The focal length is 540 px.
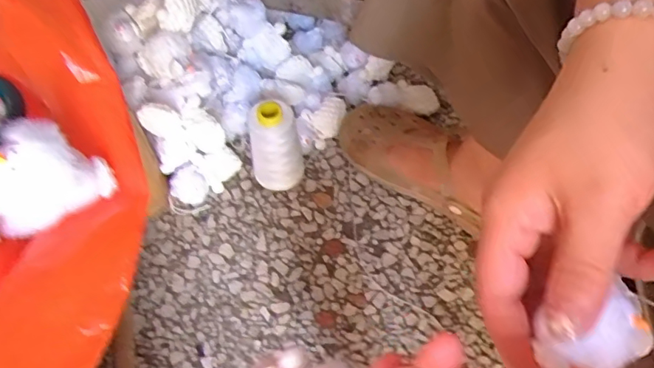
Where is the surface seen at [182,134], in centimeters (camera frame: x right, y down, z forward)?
(-15.0, -5.2, 55.5)

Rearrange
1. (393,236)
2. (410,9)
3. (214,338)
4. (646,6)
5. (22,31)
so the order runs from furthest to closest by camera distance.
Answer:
(393,236), (214,338), (410,9), (22,31), (646,6)

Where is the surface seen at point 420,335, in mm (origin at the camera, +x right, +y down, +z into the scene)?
(91, 148, 522)

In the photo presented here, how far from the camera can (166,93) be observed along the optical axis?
1.819ft

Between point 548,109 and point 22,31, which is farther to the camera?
point 22,31

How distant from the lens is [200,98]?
55.7cm

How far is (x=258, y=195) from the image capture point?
1.996 feet

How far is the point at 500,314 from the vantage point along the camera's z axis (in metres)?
0.22

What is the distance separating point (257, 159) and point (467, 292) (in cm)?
25.8

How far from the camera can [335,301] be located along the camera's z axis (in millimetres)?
542

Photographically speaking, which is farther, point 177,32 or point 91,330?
point 177,32

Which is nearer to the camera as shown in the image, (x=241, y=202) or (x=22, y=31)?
(x=22, y=31)

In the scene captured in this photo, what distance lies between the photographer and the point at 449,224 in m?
0.59

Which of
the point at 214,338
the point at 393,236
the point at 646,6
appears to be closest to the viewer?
the point at 646,6

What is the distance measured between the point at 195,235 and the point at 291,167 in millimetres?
128

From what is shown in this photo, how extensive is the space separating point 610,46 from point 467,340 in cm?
38.2

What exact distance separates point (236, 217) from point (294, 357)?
35.1 centimetres

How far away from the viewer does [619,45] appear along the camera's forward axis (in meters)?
0.20

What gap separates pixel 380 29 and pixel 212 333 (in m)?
0.33

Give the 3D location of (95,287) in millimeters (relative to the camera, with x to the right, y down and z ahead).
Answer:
(-87, 39, 200)

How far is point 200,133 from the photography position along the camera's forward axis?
1.827ft

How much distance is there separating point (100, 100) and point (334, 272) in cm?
36.6

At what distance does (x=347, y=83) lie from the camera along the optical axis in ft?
2.17
